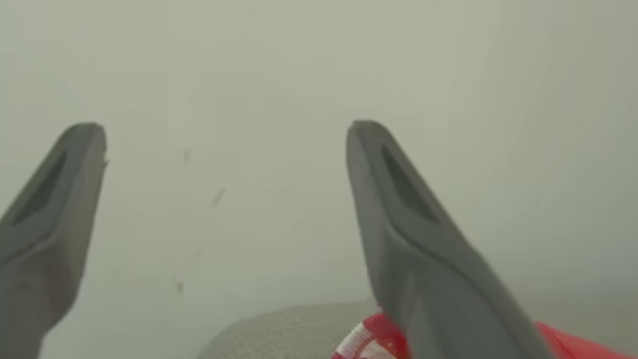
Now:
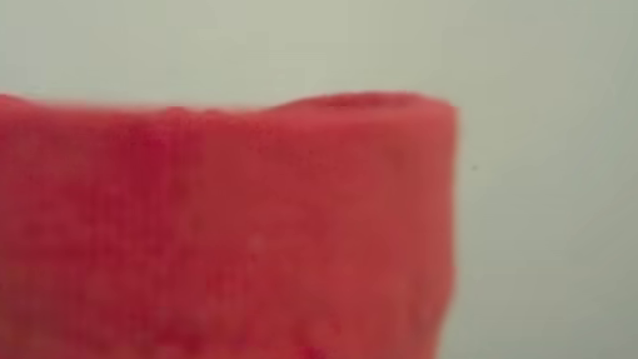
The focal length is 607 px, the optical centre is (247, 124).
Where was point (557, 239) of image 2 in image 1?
out of view
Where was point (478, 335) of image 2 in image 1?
out of view
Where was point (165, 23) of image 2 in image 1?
out of view
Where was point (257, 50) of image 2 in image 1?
out of view
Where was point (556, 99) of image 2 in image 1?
out of view
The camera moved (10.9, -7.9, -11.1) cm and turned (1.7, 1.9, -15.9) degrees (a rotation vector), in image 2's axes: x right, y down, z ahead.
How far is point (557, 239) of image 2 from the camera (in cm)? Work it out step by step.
In image 1: out of view, so can't triangulate
Depth: about 64.7 cm
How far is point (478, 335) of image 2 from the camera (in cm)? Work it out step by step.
In image 1: out of view, so can't triangulate
Depth: about 68.0 cm
